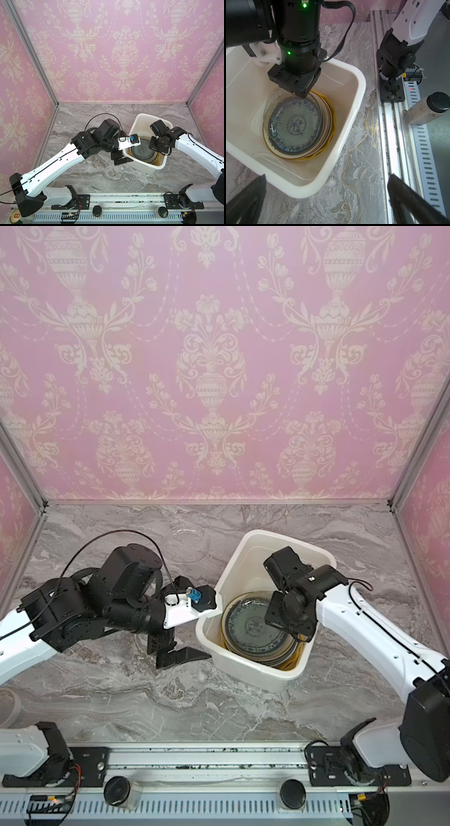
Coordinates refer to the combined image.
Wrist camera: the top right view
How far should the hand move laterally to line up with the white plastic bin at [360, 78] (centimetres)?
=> right: 6.2cm
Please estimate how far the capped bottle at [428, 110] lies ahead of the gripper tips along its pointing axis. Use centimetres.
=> 19.4cm
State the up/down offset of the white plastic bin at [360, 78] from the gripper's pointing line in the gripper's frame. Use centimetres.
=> up: 3.3cm
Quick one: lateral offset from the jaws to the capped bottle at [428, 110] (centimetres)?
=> right: 23.4cm
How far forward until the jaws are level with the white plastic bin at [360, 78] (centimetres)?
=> 17.0cm
